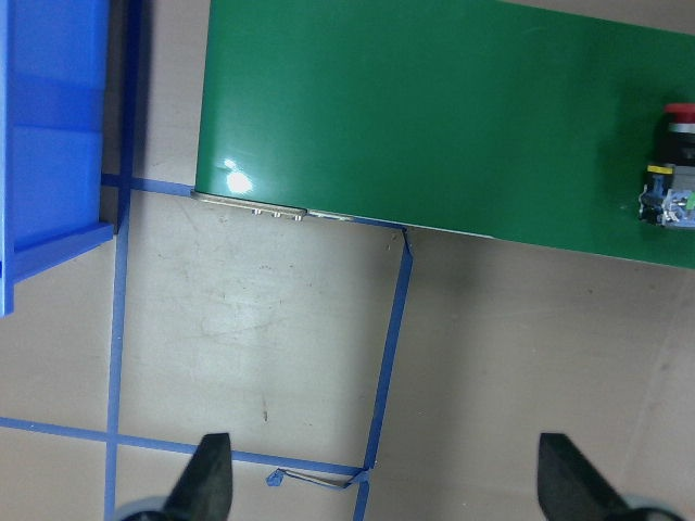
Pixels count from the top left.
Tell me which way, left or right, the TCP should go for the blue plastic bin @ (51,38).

Left.

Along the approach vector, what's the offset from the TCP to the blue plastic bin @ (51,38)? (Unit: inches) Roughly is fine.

7 inches.

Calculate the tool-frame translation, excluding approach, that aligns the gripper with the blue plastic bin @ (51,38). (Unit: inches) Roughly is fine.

Left by 8 inches, up by 7 inches.

